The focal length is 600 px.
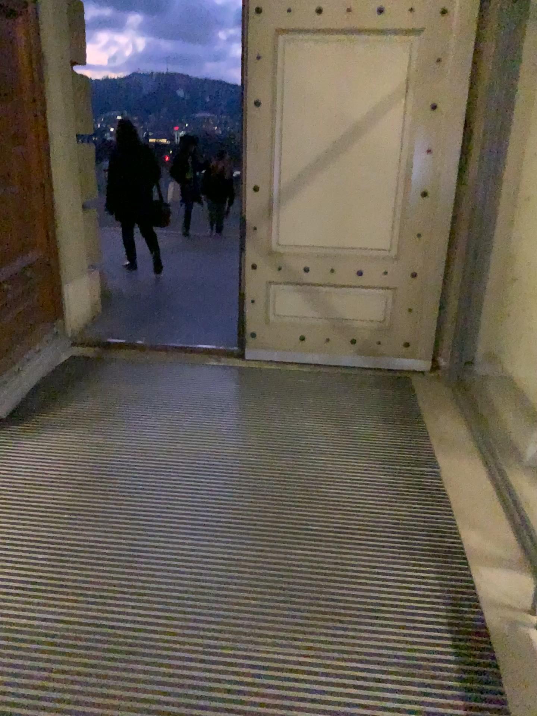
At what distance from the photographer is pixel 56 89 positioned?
4.19 meters

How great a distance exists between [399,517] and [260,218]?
231 centimetres

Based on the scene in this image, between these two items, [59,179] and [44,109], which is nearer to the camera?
[44,109]

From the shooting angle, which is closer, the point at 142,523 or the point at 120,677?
the point at 120,677

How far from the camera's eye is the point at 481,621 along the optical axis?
207 centimetres

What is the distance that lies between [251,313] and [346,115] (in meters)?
1.49

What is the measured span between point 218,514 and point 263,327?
6.44 ft

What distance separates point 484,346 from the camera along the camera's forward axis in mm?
4145

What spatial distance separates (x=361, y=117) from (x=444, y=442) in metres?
2.10

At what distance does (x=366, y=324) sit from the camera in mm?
4266

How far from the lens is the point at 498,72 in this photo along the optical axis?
141 inches

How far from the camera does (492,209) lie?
12.6 ft

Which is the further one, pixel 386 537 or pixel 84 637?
pixel 386 537

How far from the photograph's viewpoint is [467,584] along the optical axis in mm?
2238

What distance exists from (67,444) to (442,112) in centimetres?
300

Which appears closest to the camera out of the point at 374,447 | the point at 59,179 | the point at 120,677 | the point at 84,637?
the point at 120,677

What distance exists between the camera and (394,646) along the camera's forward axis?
196 cm

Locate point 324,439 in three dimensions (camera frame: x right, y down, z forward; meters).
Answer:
(0.32, 0.50, 3.32)

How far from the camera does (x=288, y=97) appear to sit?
385 cm

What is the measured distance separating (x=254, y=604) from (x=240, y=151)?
2.94 metres

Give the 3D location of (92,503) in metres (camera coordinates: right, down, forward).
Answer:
(-0.79, 0.69, 2.68)

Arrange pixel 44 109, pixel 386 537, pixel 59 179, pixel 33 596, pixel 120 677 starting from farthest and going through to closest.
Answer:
1. pixel 59 179
2. pixel 44 109
3. pixel 386 537
4. pixel 33 596
5. pixel 120 677

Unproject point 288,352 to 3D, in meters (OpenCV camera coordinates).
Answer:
(0.15, 0.02, 4.40)
